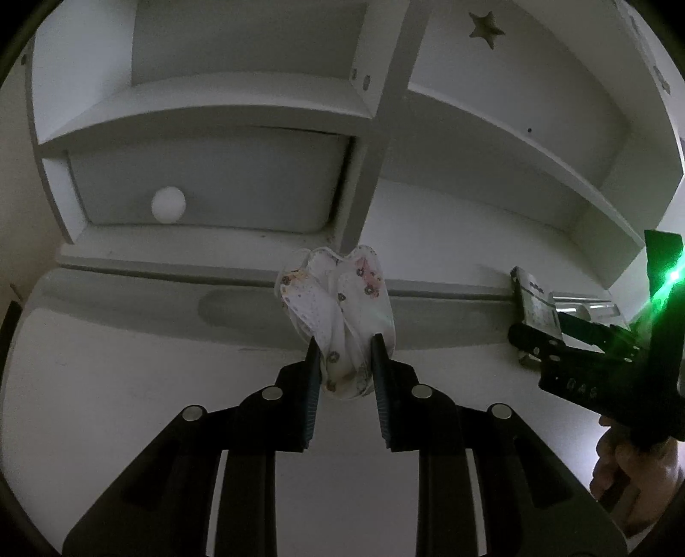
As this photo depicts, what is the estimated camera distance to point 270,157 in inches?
6.11

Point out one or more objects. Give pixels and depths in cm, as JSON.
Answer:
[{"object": "white desk", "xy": [129, 386], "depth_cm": 10.6}, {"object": "small white ball", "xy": [168, 205], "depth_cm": 15.1}]

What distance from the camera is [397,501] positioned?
0.326ft

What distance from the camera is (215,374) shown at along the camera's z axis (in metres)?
0.126

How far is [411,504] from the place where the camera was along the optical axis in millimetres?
98

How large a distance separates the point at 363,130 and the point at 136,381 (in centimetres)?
19.6

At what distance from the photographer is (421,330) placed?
6.57 inches

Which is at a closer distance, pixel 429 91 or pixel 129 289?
pixel 129 289

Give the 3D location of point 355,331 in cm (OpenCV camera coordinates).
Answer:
(0.8, 2.3, 12.7)

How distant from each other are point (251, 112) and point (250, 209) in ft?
0.250

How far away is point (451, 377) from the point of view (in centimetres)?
14.9

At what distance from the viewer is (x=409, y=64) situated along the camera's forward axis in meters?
0.101

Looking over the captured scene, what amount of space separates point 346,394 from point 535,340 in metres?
0.147

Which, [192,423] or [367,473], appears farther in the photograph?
[367,473]

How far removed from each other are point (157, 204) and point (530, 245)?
16.01 inches

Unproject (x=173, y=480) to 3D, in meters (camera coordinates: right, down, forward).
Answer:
(-0.043, 0.050, 0.043)

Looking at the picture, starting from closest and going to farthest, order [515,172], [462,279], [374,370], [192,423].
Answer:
1. [192,423]
2. [374,370]
3. [462,279]
4. [515,172]

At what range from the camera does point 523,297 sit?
183mm
